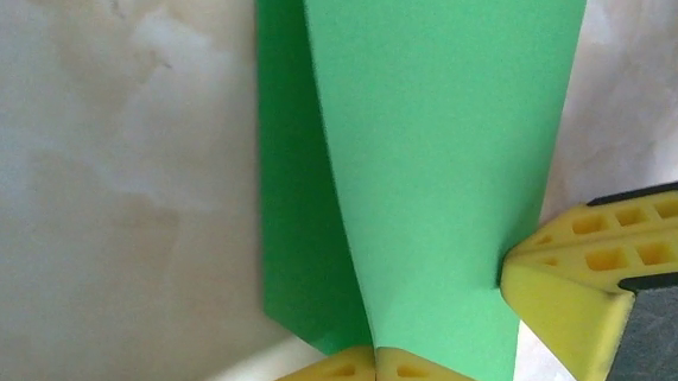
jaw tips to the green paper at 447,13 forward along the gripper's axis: 4 centimeters
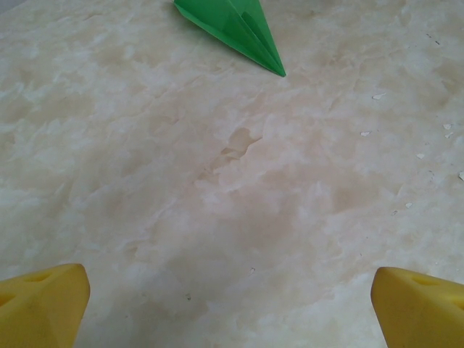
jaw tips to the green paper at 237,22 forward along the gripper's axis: 31 centimeters
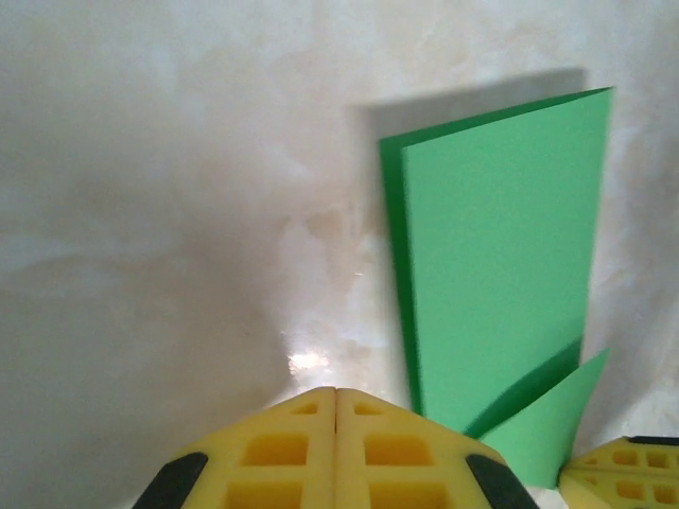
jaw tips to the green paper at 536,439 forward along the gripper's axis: 5 centimeters
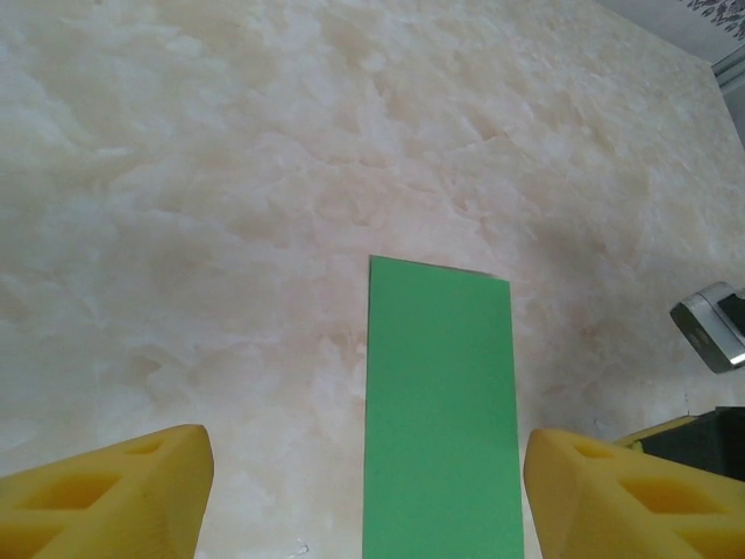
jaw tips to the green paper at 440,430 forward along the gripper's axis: 13 centimeters
